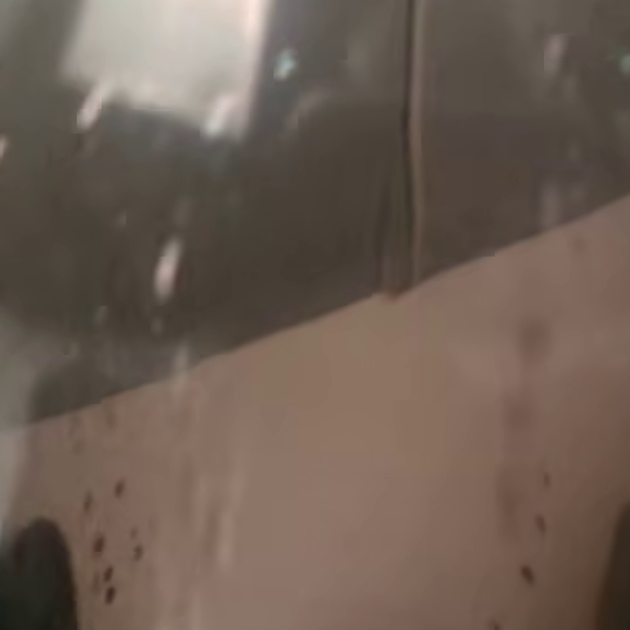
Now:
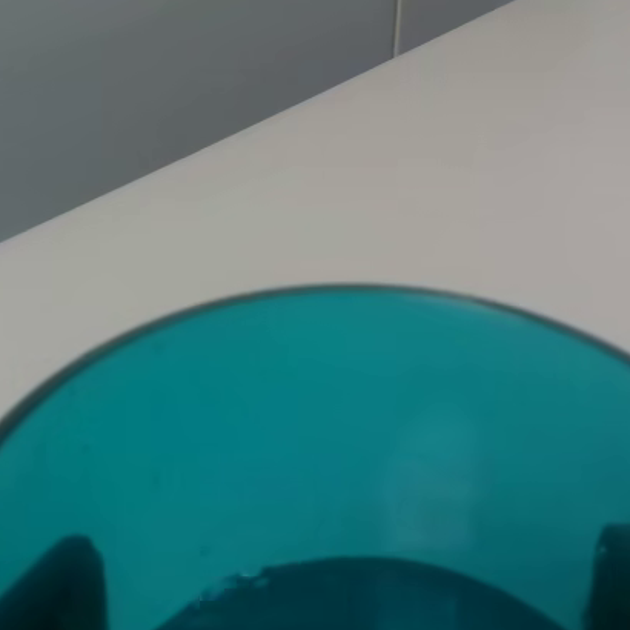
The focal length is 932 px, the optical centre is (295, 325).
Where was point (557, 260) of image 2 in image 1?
out of view
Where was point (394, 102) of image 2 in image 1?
out of view
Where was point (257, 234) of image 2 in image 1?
out of view
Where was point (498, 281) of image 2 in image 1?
out of view
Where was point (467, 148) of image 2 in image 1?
out of view
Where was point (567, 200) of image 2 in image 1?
out of view
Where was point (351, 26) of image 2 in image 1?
out of view
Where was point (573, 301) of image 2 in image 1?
out of view
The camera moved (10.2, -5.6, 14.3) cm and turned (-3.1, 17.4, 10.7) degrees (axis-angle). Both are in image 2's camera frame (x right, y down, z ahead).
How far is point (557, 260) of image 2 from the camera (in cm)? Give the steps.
Match in image 1: out of view, so can't triangulate
Estimated depth ≈ 29.4 cm
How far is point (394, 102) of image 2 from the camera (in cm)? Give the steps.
Match in image 1: out of view, so can't triangulate
Estimated depth ≈ 39.6 cm
